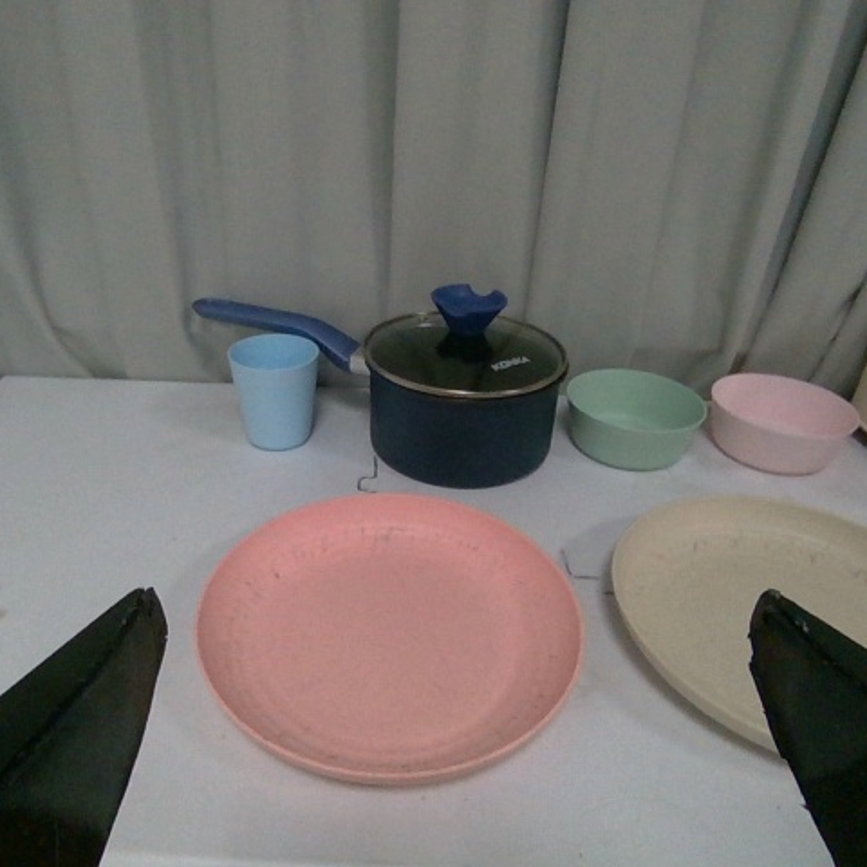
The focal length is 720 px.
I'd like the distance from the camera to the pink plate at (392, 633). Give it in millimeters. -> Estimated at 442 mm.
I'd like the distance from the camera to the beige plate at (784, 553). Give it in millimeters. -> Estimated at 511 mm.
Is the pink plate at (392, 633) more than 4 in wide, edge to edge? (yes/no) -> yes
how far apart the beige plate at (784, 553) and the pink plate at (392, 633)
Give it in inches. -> Around 11.5 in, point to point.
